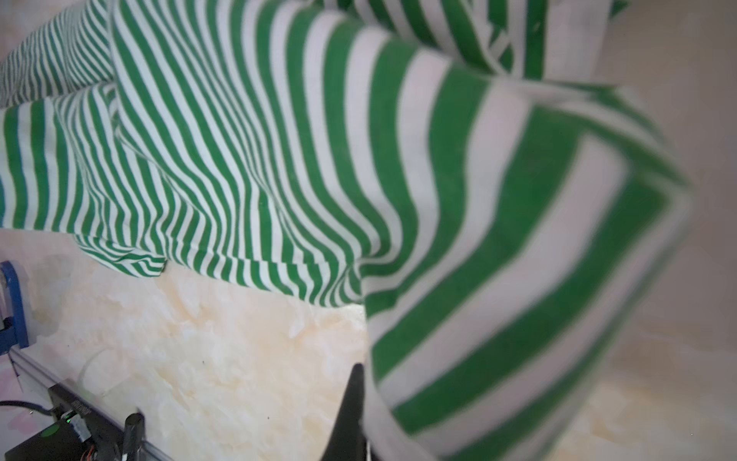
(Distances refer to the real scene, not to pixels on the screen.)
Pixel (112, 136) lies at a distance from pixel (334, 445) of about 171mm.
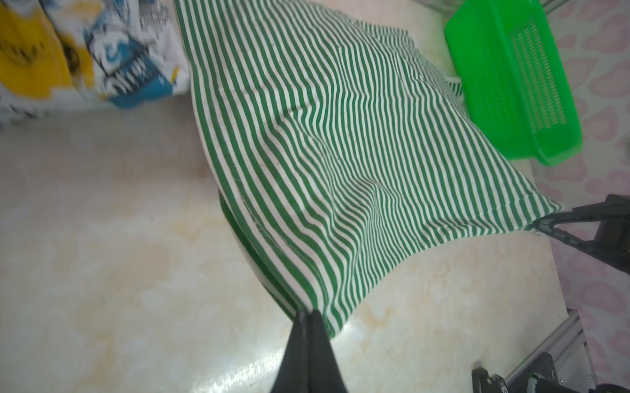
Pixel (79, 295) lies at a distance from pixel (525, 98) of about 869mm.
